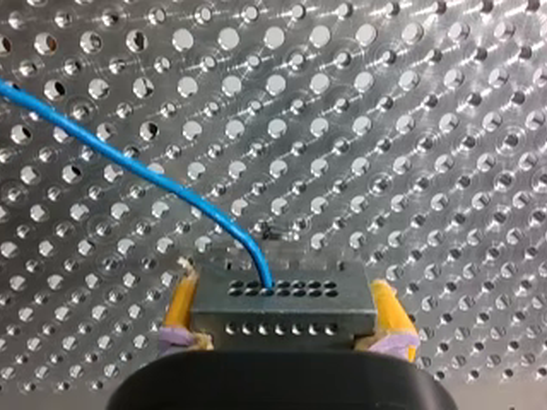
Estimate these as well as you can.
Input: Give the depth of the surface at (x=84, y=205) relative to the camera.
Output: 0.257 m
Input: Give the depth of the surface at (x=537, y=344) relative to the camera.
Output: 0.288 m
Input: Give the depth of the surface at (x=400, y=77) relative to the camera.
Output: 0.233 m
